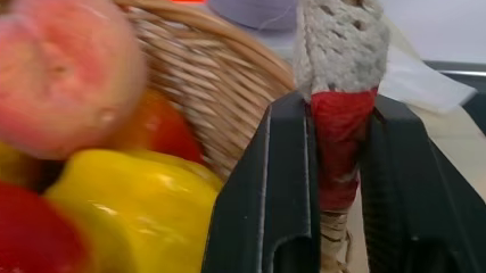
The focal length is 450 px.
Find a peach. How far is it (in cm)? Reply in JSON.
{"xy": [50, 75], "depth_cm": 17.3}
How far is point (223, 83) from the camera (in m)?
0.224
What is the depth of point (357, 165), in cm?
8.5
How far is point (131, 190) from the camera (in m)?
0.162
